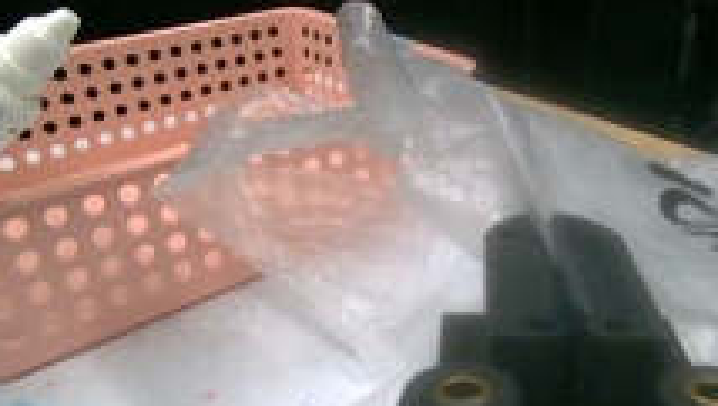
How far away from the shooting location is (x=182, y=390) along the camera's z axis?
0.317 meters

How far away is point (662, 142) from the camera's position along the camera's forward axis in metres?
0.534

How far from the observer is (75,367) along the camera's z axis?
1.116ft

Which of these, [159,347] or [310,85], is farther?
[310,85]

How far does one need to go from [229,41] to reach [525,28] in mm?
1088

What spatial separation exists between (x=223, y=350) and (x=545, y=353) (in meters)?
0.278

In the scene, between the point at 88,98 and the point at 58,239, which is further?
the point at 88,98

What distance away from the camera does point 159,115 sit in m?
0.544

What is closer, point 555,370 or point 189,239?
point 555,370

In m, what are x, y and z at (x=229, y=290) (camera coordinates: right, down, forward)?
(-0.063, 0.045, 0.382)

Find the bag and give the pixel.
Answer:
(417, 105)

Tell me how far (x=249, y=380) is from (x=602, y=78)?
1565 millimetres

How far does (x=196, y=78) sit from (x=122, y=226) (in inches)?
9.34

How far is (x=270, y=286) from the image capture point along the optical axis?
383 millimetres

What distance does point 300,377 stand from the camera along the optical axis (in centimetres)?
31.5

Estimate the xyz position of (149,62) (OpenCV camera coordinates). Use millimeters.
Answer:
(-138, -94, 533)

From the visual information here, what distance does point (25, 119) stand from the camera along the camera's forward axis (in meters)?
0.274

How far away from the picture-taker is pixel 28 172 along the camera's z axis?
50.6cm
